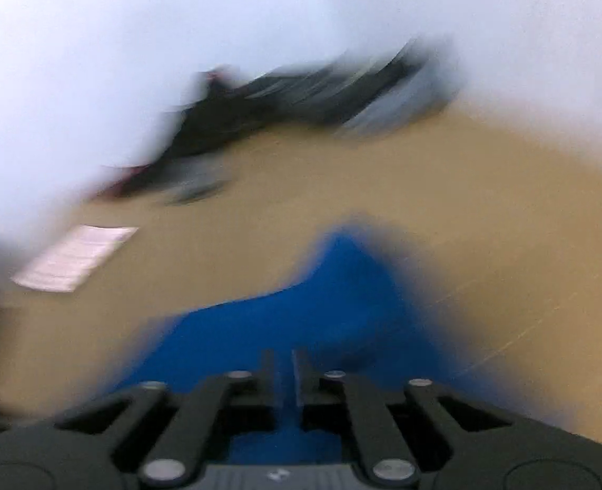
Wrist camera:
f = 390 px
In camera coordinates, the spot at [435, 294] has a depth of 29.6 cm.
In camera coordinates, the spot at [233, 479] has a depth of 5.6 cm.
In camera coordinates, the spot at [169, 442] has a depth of 6.5 cm.
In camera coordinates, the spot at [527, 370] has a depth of 20.7 cm.
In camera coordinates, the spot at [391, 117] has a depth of 67.9 cm.
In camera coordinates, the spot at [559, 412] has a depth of 17.3 cm.
